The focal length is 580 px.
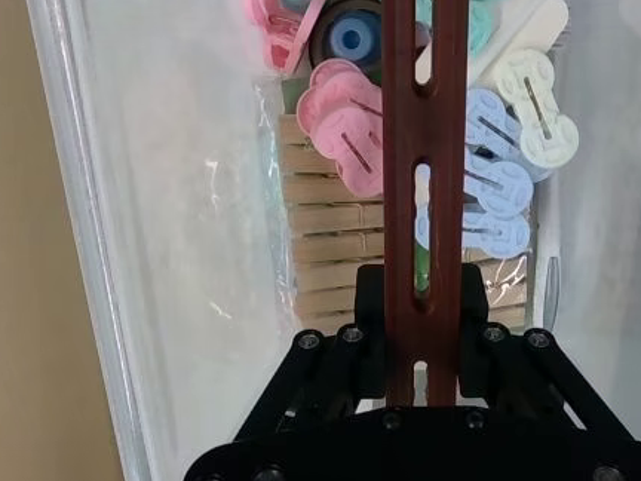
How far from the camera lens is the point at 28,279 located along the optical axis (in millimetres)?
408

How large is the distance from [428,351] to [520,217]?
140 mm

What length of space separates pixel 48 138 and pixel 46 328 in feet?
0.45

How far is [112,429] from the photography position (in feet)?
1.46

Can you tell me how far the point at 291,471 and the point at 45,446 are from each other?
0.41 m

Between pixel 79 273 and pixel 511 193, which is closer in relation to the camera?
pixel 511 193

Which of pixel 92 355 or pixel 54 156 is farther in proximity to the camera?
pixel 92 355

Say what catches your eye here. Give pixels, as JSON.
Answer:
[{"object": "basket", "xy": [131, 236]}, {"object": "slotted handle", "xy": [425, 89]}]

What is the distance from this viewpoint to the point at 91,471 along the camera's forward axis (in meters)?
0.46

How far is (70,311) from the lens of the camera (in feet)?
1.35

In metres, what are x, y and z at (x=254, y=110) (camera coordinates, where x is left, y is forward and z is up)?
(0.034, 0.309, 0.068)

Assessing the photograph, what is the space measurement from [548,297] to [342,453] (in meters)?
0.26

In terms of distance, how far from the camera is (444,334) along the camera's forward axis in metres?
0.16

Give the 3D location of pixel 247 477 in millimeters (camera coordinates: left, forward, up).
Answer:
(14, 114, -45)

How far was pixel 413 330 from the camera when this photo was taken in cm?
15.9

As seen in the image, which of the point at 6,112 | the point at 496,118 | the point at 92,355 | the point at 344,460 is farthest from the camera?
the point at 92,355

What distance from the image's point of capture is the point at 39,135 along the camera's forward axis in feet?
1.20

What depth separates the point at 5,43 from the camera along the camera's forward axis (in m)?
0.35
